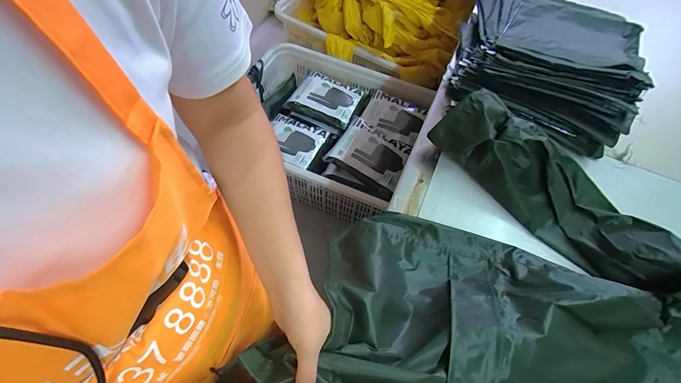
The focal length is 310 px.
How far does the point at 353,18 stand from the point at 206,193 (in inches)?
49.23

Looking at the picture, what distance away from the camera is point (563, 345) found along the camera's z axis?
1.162 ft

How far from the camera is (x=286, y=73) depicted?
4.506ft

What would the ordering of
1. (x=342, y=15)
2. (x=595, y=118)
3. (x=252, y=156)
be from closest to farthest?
(x=252, y=156)
(x=595, y=118)
(x=342, y=15)

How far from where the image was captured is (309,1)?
150.1cm

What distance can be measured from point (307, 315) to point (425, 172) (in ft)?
1.129

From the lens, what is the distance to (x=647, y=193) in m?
0.555

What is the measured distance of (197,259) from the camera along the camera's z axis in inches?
12.40

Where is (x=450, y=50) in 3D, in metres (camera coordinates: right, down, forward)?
(0.433, -0.558, 1.209)

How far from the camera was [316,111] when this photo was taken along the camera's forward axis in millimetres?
1200

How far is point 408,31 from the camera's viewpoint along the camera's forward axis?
123.7 centimetres

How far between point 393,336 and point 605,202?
41.8cm

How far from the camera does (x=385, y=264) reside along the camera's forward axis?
0.401 m

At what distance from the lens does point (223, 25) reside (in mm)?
244

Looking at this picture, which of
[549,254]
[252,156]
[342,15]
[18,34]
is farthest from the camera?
[342,15]

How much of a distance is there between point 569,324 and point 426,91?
40.13 inches

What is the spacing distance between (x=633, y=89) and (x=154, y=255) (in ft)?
2.489

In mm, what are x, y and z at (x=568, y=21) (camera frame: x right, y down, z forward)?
(545, -406, 732)

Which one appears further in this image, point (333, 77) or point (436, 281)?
point (333, 77)

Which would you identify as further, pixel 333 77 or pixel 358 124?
pixel 333 77

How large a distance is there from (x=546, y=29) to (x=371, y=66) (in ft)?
2.282

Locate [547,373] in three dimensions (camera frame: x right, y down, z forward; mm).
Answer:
(228, 201, 337)

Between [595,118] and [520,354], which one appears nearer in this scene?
[520,354]
